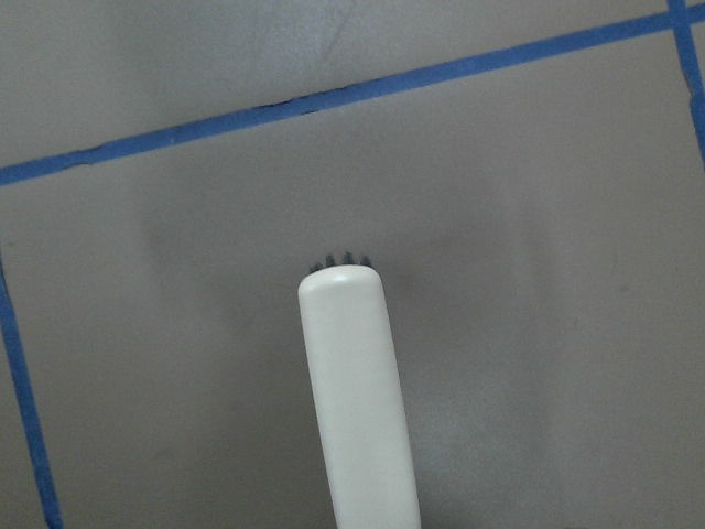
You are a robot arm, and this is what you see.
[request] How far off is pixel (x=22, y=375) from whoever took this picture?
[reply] Somewhere near 28.7 cm.
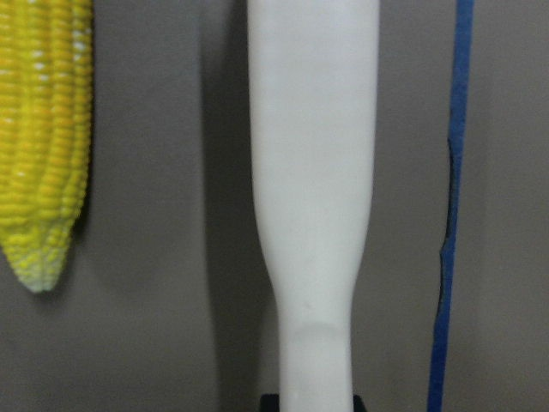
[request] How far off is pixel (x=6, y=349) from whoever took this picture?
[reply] Somewhere near 19.9 cm.
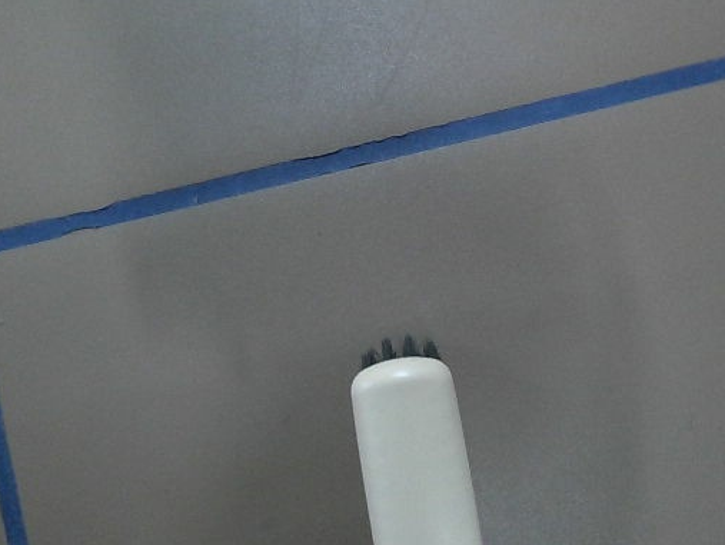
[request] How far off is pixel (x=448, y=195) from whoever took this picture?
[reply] Somewhere near 30.1 cm.
